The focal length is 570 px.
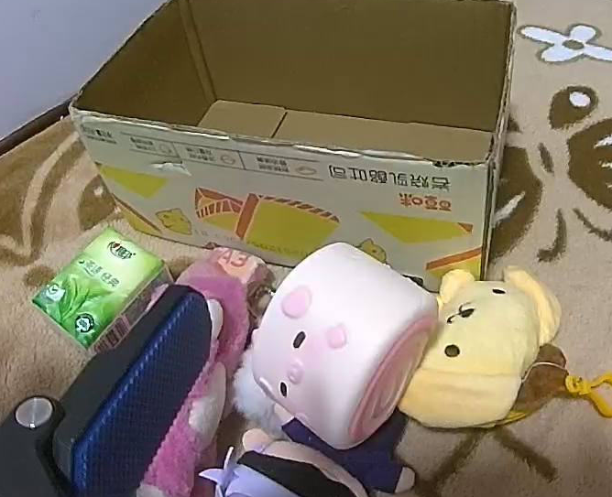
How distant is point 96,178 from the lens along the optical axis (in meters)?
0.456

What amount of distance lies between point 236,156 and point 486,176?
123mm

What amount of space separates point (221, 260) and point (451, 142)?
0.597 feet

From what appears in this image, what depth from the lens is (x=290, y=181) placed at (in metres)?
0.282

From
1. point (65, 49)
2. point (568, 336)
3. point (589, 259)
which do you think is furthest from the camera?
point (65, 49)

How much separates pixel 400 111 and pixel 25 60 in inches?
40.65

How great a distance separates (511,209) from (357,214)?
12.6cm

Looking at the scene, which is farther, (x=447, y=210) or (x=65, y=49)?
(x=65, y=49)

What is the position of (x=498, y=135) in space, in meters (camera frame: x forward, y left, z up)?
(0.239, -0.086, 0.050)

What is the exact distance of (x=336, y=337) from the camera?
20.8 centimetres

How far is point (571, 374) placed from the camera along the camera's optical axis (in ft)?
0.892

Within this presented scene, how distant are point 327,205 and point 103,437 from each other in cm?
22.0

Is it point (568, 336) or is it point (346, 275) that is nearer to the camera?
point (346, 275)

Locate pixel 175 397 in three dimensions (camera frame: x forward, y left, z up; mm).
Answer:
(102, 25, -28)

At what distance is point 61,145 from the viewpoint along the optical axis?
49.2cm

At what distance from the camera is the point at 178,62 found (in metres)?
0.405

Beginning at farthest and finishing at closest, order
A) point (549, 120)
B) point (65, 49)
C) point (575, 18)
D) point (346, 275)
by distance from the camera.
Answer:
point (65, 49), point (575, 18), point (549, 120), point (346, 275)

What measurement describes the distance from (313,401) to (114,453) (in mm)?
142

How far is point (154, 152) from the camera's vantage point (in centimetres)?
30.5

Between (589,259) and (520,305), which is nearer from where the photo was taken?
(520,305)

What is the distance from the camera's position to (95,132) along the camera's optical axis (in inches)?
12.33

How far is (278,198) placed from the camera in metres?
0.297

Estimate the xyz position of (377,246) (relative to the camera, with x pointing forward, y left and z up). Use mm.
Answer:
(304, -38, 1)
